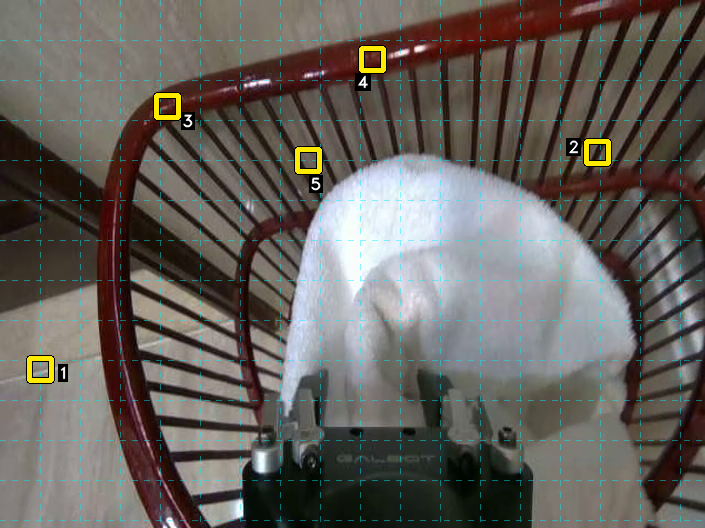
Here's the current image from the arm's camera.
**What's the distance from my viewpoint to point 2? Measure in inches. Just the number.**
10.9

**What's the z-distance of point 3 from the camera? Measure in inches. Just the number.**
8.6

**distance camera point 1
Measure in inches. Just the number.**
32.0

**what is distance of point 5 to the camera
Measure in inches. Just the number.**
12.1

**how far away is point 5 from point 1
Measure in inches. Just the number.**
35.1

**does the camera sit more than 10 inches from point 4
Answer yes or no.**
No.

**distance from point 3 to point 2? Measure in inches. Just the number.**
12.1

